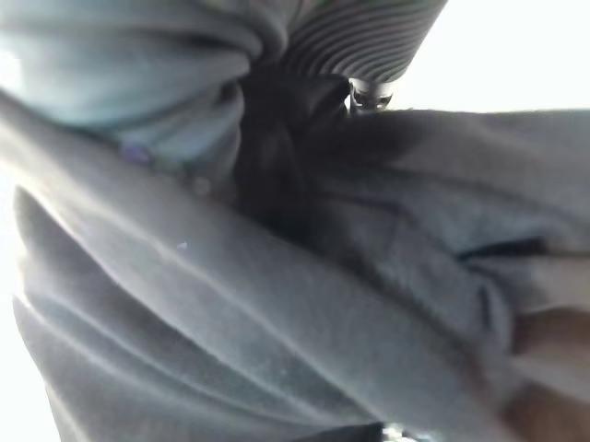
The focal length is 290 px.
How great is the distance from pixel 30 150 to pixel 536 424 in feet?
0.547

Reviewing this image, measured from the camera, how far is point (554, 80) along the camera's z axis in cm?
16.0

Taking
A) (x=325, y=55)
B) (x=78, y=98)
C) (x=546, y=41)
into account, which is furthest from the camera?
(x=546, y=41)

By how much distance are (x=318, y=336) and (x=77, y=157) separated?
0.082 m

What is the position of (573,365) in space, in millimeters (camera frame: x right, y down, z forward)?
(91, 41, 89)

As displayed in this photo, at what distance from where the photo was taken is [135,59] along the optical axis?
0.214 feet

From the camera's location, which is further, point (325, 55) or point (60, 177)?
point (325, 55)

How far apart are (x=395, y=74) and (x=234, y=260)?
122 millimetres

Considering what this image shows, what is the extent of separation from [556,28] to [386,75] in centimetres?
12.3

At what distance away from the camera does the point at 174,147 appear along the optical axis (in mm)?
83

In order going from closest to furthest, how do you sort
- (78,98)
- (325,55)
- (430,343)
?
(78,98) < (430,343) < (325,55)

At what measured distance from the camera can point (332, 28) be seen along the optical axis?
0.108m

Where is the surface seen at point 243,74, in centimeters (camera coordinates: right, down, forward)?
(-1.0, -4.6, 8.4)

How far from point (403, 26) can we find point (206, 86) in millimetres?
83

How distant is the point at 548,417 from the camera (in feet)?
0.296

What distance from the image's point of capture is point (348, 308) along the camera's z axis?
0.294 feet

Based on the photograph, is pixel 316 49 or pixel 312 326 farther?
pixel 316 49

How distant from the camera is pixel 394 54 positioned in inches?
4.94

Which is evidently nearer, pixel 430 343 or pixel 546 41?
pixel 430 343

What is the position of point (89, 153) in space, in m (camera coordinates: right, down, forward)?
(-0.050, -0.021, 0.077)

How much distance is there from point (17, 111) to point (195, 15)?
5.0cm

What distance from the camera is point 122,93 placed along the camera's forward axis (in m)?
0.069

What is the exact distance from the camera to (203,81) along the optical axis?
0.077 meters
